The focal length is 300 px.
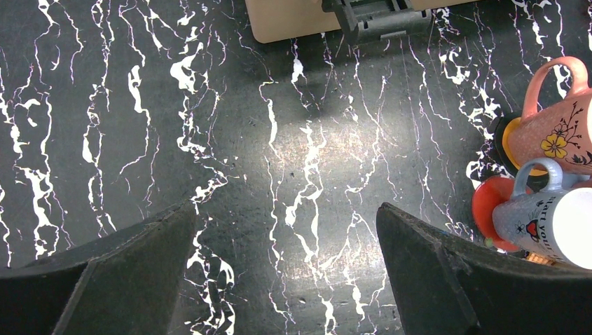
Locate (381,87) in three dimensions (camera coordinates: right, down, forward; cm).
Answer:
(9.8, -9.2, 34.9)

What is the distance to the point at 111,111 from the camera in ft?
1.045

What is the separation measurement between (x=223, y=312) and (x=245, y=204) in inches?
4.47

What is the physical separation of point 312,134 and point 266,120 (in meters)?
0.052

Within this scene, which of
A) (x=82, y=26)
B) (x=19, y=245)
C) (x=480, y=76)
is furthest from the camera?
(x=480, y=76)

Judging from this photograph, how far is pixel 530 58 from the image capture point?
370 mm

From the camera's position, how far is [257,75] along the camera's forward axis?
33.7cm

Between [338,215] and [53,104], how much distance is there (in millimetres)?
326

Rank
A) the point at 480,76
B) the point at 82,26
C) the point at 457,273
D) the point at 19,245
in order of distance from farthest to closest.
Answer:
the point at 480,76
the point at 82,26
the point at 19,245
the point at 457,273

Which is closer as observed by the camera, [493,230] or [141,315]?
[141,315]

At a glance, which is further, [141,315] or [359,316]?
[359,316]

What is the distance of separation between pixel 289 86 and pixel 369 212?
16.6 cm

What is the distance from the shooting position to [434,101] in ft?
1.161

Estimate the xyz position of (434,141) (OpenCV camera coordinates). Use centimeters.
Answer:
(15.8, -2.9, 34.9)

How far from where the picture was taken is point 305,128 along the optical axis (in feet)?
1.105

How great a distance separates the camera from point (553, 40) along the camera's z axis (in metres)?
0.375

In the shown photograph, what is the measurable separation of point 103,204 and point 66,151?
6.9 cm

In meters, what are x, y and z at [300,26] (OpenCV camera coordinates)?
(0.005, -0.144, 0.308)

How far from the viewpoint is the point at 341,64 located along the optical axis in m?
0.347

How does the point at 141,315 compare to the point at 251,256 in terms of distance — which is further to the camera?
the point at 251,256

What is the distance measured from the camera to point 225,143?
32.7 centimetres

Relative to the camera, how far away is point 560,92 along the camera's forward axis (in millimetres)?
370

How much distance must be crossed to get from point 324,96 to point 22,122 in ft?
1.055
